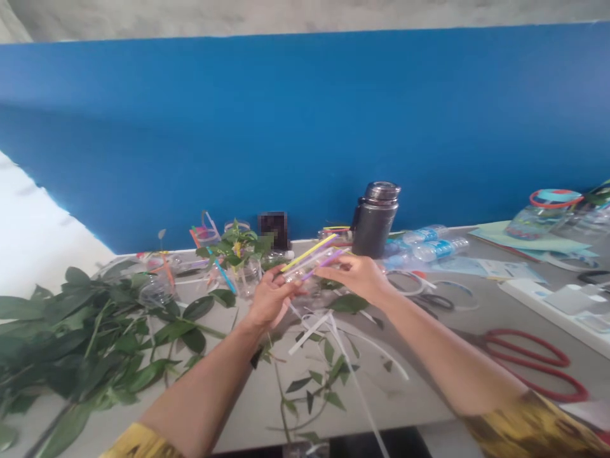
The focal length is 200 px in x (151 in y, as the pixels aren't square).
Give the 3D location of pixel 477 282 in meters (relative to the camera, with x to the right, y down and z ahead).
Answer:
(0.393, 0.164, 0.505)

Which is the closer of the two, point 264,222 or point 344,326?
point 344,326

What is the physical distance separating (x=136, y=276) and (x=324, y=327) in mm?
398

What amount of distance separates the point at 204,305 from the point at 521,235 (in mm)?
933

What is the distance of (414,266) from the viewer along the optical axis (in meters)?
0.552

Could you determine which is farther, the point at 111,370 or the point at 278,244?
the point at 278,244

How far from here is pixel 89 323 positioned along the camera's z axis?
33.4 cm

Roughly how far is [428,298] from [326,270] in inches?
10.41

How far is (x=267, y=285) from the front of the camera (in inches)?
14.57

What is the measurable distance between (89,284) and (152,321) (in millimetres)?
190

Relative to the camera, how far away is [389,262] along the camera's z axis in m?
0.532

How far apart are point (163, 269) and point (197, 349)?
0.872 ft

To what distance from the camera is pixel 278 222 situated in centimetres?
56.4

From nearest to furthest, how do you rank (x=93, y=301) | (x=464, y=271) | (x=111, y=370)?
1. (x=111, y=370)
2. (x=93, y=301)
3. (x=464, y=271)

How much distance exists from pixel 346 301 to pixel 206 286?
32.8cm

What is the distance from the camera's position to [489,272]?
53.4cm

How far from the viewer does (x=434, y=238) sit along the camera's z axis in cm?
61.2

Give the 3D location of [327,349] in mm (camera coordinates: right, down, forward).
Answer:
(36, 270, 346)

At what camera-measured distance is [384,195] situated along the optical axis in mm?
456

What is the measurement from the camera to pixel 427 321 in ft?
0.940

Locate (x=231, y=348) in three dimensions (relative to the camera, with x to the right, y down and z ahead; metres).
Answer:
(-0.108, 0.234, 0.287)

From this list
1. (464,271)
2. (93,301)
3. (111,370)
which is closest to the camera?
(111,370)

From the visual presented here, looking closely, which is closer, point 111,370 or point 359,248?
point 111,370
